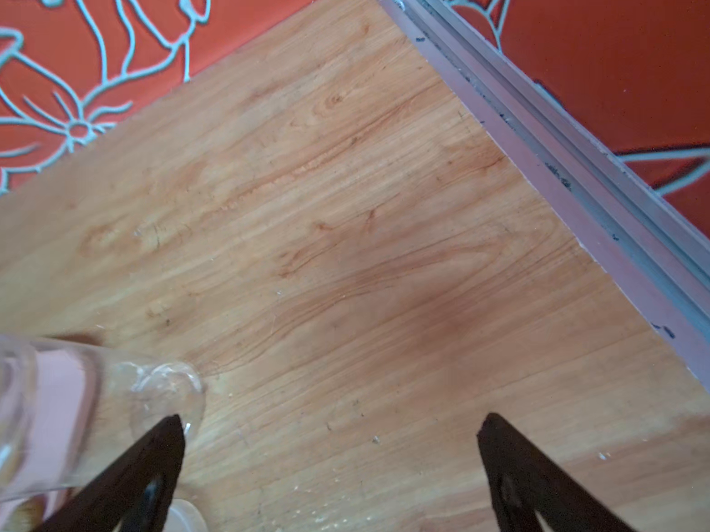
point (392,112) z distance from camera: 260 mm
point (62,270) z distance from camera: 291 mm
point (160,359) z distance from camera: 228 mm
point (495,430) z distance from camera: 94 mm
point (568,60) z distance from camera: 253 mm
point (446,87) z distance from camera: 256 mm
